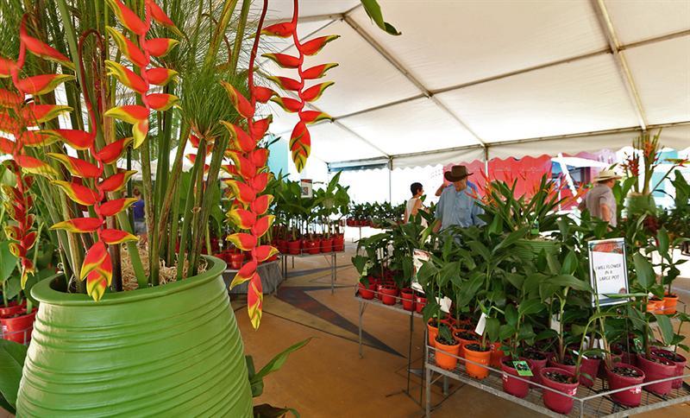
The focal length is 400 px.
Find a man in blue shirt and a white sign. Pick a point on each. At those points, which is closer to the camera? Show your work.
Man in blue shirt: pixel (457, 202), depth: about 397.5 cm
White sign: pixel (608, 270), depth: about 196.5 cm
Depths: 196.5 < 397.5
Closer: white sign
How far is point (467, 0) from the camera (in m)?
4.393
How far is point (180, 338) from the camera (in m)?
0.879
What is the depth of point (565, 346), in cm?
203.1
